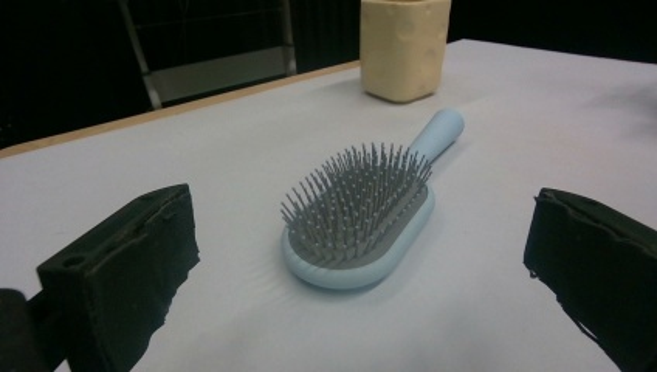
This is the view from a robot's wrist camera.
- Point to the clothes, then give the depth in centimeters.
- Clothes not found
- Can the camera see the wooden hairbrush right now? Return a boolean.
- False
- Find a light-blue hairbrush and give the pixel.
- (364,210)
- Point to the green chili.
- Not in view
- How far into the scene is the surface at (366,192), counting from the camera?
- 20.0 centimetres
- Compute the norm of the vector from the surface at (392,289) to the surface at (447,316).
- 3.1 centimetres
